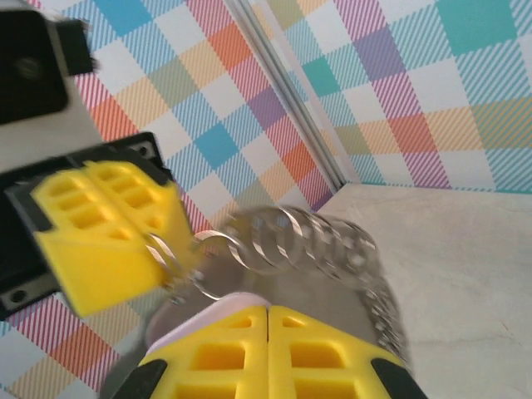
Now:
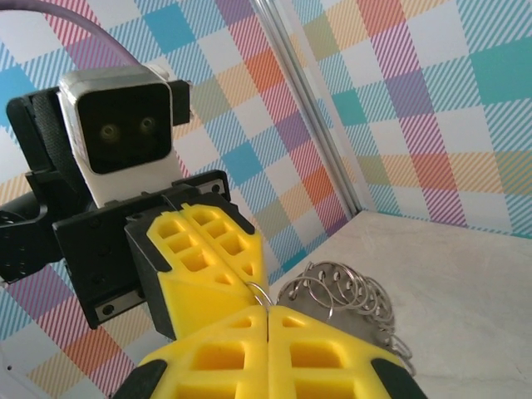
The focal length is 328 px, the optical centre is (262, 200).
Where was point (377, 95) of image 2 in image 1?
[347, 59]
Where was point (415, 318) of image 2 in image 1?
[401, 286]
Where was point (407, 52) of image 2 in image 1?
[372, 8]
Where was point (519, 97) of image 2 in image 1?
[490, 43]
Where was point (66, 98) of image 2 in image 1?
moved
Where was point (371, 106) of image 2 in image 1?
[342, 73]
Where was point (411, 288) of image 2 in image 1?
[397, 255]
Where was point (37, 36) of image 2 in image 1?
out of view
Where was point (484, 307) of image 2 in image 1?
[469, 267]
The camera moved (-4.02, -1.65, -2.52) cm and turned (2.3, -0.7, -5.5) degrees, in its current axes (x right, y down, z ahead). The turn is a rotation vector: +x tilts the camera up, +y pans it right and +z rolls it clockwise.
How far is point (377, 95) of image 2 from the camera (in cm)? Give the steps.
Same point in image 1: (347, 59)
Lens distortion: small
Corrected for the turn = (347, 59) rotated by (-2.3, 0.7, 5.5) degrees = (362, 83)
Shift in x = 362 - 377 = -15 px
Pixels from centre = 362 - 262 = 100 px
Depth = (focal length * move right - pixels from centre * move ahead) / shift = (328 * (-4.02) - 100 * (-2.52)) / (-15) = (-1318.56 - (-252)) / (-15) = -1066.56 / (-15) = 71.1 cm
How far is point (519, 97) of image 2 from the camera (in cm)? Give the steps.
Same point in image 1: (490, 43)
Lens distortion: small
Corrected for the turn = (490, 43) rotated by (-2.3, 0.7, 5.5) degrees = (505, 80)
Shift in y = 80 - 97 = -17 px
Pixels from centre = 80 - 200 = -120 px
Depth = (focal length * move down - pixels from centre * move ahead) / shift = (328 * (-1.65) - (-120) * (-2.52)) / (-17) = (-541.2 - 302.4) / (-17) = -843.6 / (-17) = 49.6 cm
